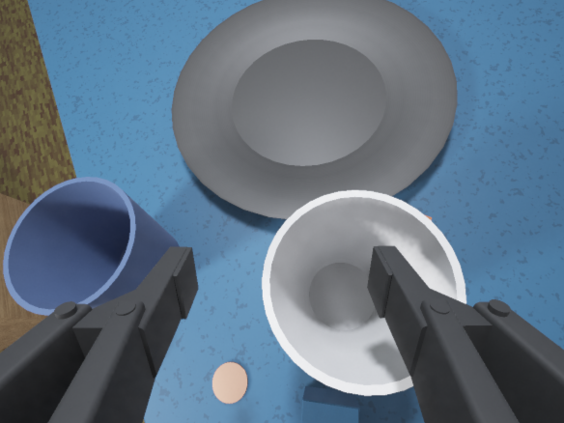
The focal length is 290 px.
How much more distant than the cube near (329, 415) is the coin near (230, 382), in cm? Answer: Approximately 3.9 cm.
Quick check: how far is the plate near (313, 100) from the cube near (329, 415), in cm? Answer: Approximately 24.1 cm.
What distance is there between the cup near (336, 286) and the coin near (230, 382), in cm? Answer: Approximately 10.0 cm.
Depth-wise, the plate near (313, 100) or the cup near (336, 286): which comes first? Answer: The cup.
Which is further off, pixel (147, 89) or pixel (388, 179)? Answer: Pixel (147, 89).
